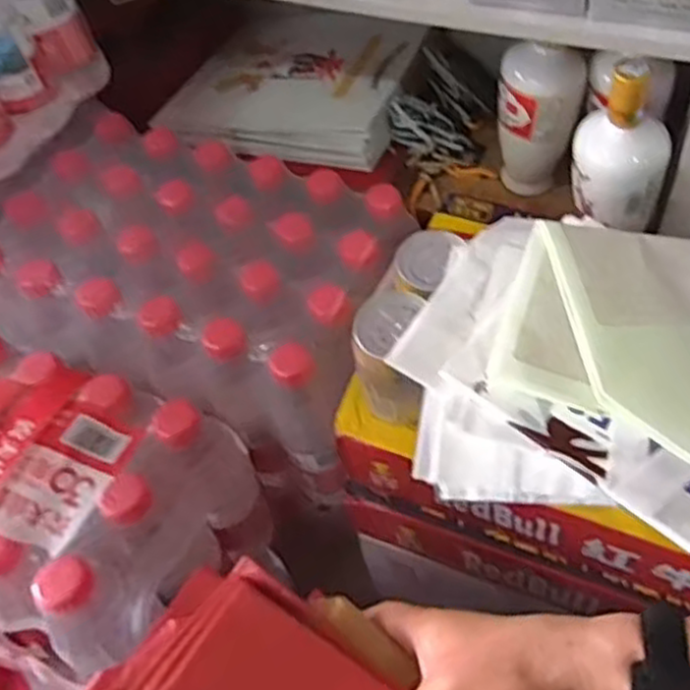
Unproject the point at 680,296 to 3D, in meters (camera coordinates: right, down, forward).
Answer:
(0.235, -0.033, 0.483)

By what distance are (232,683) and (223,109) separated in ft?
2.091

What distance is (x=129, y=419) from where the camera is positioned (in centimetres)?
59.1

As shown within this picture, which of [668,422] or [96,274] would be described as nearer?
[668,422]

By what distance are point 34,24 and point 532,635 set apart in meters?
0.649

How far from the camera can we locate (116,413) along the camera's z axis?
0.584 metres

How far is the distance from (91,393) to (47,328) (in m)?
0.137

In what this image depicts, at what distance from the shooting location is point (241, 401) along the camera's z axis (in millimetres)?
632

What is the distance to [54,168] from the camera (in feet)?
2.453

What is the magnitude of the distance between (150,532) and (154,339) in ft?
0.478

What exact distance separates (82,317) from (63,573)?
21.8 centimetres

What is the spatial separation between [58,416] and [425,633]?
317mm

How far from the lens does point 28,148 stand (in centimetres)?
71.9

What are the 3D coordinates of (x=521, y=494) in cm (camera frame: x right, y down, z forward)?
(11.1, 9.0, 46.1)

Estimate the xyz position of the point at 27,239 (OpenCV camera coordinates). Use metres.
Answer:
(-0.286, -0.104, 0.717)

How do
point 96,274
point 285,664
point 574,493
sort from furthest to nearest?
point 96,274
point 574,493
point 285,664

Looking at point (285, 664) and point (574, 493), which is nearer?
point (285, 664)

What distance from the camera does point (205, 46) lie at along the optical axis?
938mm

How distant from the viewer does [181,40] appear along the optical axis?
92.8 cm

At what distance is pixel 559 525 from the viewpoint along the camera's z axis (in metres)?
0.565

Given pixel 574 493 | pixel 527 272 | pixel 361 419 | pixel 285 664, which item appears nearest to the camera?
pixel 285 664

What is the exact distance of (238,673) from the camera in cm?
39.6

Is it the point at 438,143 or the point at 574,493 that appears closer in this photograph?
the point at 574,493
